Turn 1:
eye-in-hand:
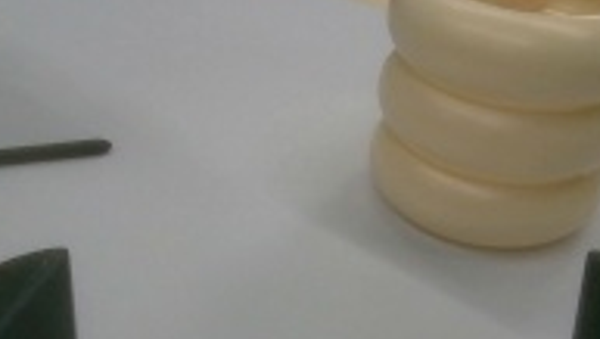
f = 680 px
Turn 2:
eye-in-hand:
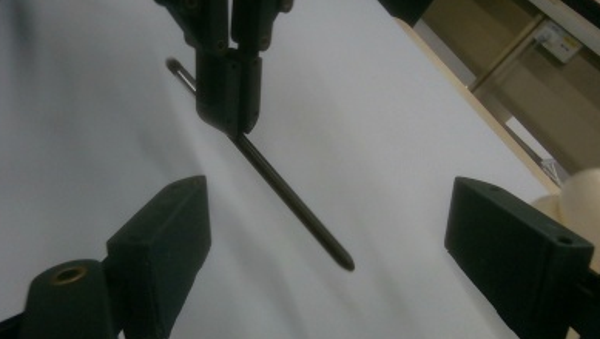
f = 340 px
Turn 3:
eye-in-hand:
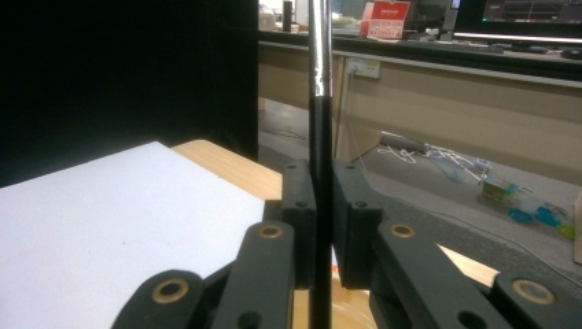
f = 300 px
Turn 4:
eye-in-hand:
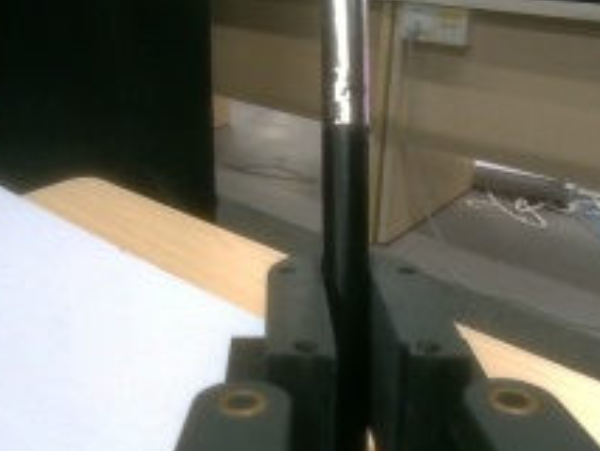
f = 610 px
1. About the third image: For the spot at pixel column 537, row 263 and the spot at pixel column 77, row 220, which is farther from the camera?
The spot at pixel column 537, row 263.
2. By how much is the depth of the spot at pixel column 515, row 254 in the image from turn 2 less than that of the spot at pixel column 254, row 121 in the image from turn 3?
126 cm.
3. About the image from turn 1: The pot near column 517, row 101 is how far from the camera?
25 cm.
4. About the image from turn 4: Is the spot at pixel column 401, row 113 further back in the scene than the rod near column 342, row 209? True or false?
True.
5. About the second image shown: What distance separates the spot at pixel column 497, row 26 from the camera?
143 cm.
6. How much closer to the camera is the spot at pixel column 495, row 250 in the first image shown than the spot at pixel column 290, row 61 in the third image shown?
135 cm.
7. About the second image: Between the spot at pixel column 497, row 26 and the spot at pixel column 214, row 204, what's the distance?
164 cm.
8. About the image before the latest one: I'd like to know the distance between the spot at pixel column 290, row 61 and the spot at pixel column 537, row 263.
145 cm.
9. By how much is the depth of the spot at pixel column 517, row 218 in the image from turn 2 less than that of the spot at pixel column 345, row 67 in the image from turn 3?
136 cm.
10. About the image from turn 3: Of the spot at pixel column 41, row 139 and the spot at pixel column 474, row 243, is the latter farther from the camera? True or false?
True.
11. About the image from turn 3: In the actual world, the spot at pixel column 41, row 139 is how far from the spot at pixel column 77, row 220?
50 cm.
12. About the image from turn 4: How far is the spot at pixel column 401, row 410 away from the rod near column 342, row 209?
4 cm.
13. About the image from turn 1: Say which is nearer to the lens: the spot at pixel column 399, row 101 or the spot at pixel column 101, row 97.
The spot at pixel column 399, row 101.
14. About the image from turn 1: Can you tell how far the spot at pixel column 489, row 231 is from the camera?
28 cm.
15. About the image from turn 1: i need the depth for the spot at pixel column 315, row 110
39 cm.
